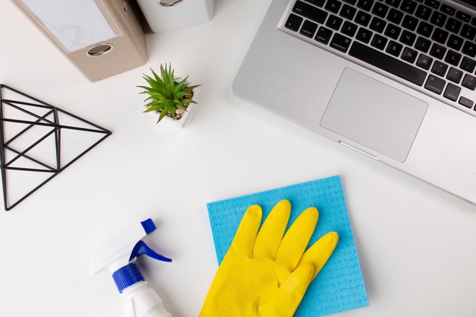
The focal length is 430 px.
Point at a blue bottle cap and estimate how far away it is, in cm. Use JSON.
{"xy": [127, 276], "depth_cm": 47.1}
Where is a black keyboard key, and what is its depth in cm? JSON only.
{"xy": [388, 62], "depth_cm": 49.3}
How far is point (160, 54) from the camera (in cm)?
53.0
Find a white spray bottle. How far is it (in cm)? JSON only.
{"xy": [129, 271], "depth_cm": 47.3}
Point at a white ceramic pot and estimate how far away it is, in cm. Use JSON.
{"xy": [185, 113], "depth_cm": 49.6}
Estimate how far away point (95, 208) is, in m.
0.510
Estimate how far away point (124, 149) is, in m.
0.515
